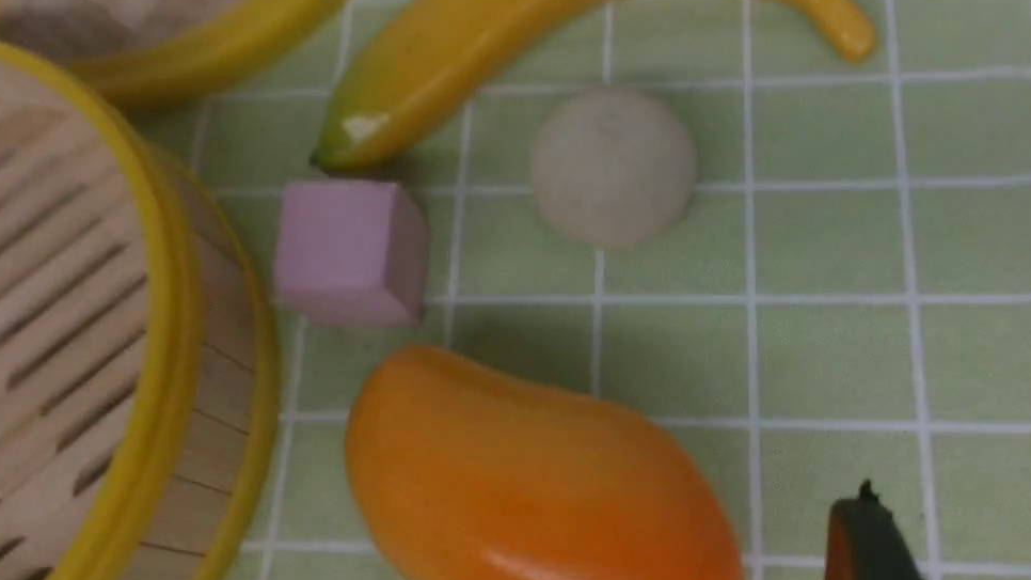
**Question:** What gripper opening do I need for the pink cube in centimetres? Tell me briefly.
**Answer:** It measures about 4.7 cm.

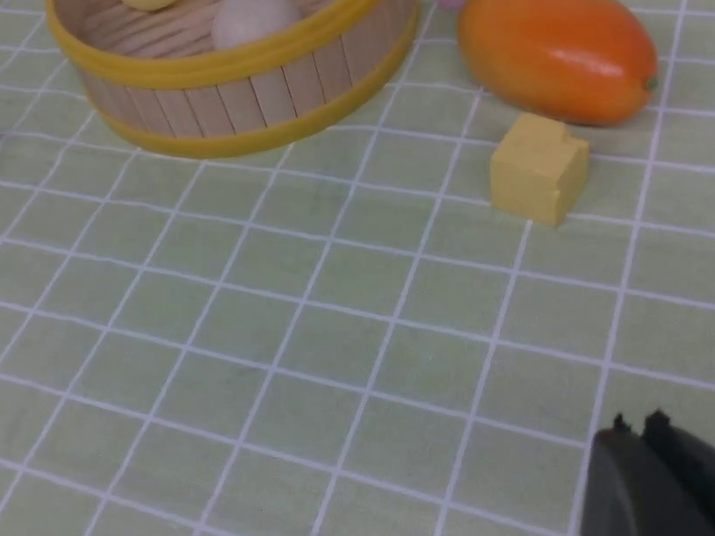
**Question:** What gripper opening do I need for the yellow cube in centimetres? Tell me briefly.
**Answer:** It measures about 4.8 cm.

